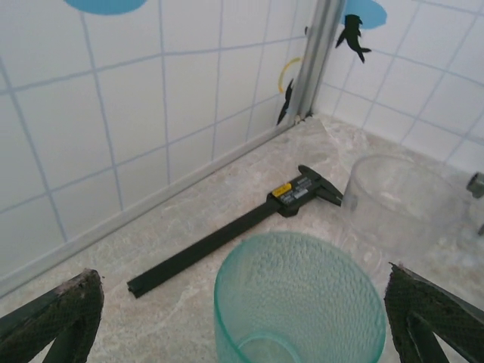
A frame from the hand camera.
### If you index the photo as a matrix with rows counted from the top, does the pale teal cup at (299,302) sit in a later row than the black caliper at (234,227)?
Yes.

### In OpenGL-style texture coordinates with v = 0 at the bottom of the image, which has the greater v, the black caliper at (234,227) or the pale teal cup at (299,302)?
The black caliper.

